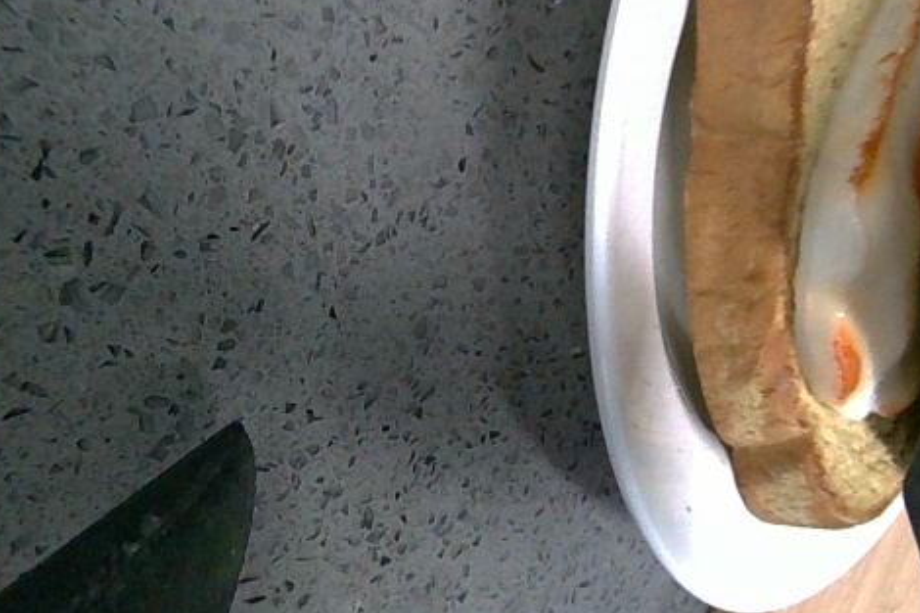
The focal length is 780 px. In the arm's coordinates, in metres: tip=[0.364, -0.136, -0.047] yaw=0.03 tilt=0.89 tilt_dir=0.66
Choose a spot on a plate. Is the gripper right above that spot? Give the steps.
Plate: pixel (736, 561)
Where the gripper would land: (402, 418)
Gap right in the picture ≈ 0.066 m
Gap up in the picture ≈ -0.033 m
Picture right, in the arm's axes = (cos(yaw), sin(yaw)) = (cos(0.03), sin(0.03)) = (1.000, 0.030)
Picture up, in the arm's axes = (-sin(yaw), cos(yaw)) = (-0.030, 1.000)
Move = gap right · picture right + gap up · picture up = 0.066 · (1.000, 0.030) + (-0.033) · (-0.030, 1.000) = (0.067, -0.031) m
Goal = tip + move = (0.364, -0.136) + (0.067, -0.031) = (0.431, -0.167) m
Length of the move = √(0.067² + (-0.031)²) = 0.074 m
Lined up (within 0.02 m)? 0.074 ≥ 0.02, so no
